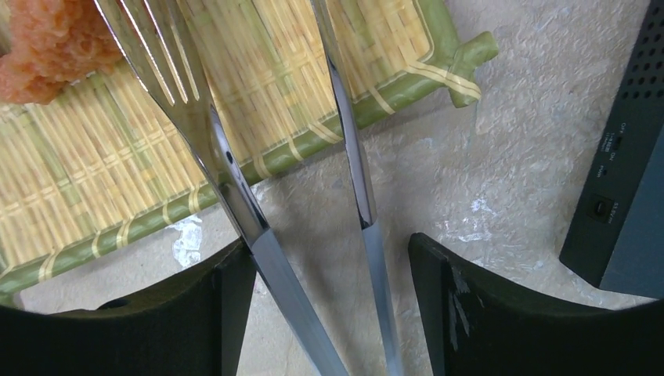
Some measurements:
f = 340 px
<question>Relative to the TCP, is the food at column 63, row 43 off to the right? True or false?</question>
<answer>False.</answer>
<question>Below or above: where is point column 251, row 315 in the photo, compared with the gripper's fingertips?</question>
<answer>Below.</answer>
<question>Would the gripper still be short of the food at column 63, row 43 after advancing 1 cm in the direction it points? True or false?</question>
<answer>True.</answer>
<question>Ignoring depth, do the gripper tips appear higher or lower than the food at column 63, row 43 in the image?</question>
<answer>Lower.</answer>
